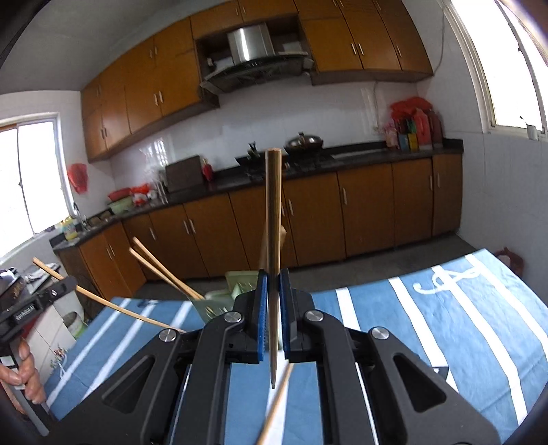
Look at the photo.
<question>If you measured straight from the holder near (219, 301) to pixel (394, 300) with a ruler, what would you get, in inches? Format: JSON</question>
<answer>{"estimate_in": 13.8}</answer>
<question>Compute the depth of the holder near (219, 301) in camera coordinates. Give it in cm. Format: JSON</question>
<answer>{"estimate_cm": 29.6}</answer>
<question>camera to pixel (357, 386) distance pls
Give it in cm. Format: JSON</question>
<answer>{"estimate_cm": 4.3}</answer>
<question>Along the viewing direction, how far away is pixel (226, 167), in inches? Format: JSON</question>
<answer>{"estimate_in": 78.1}</answer>
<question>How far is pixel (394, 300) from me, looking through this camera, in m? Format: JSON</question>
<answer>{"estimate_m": 0.377}</answer>
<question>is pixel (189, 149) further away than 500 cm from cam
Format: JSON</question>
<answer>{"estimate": false}</answer>
